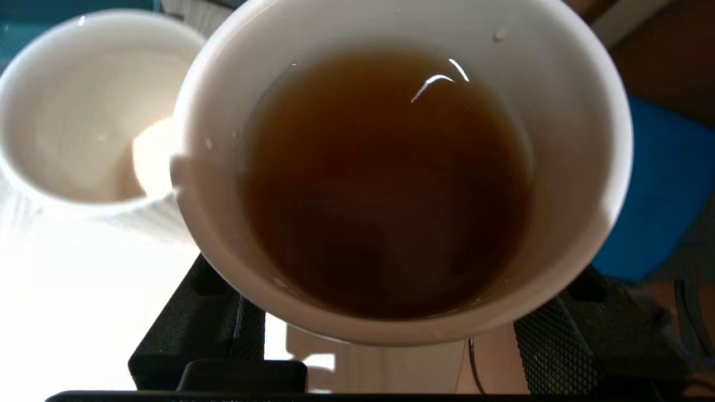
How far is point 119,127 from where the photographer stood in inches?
8.23

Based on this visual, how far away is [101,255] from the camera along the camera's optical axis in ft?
0.720

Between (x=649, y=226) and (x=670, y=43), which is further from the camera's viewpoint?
(x=649, y=226)

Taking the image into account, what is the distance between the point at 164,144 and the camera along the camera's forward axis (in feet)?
0.774

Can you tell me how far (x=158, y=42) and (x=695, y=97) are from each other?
0.648 metres

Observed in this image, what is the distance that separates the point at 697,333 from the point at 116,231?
2.660 ft

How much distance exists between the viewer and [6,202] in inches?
8.80

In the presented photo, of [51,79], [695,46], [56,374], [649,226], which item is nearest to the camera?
[51,79]

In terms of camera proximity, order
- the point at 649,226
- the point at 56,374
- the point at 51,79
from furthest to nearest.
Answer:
1. the point at 649,226
2. the point at 56,374
3. the point at 51,79

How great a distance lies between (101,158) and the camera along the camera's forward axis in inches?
8.08

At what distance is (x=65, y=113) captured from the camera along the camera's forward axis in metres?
0.166

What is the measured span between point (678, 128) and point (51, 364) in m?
0.741

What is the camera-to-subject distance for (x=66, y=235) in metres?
0.222

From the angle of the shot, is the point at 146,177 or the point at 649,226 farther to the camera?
the point at 649,226

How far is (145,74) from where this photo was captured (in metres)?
0.178

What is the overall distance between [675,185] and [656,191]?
31mm

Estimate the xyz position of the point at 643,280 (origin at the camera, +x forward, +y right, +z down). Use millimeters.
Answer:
(568, 451, 121)

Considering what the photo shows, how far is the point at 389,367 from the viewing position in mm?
208

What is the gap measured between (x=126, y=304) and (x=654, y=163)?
25.29 inches

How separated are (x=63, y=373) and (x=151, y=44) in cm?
18.7

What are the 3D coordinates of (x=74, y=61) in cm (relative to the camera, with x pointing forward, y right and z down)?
(15.5, -12.5, -6.3)

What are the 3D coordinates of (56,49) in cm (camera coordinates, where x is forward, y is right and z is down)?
(14.9, -12.8, -6.5)
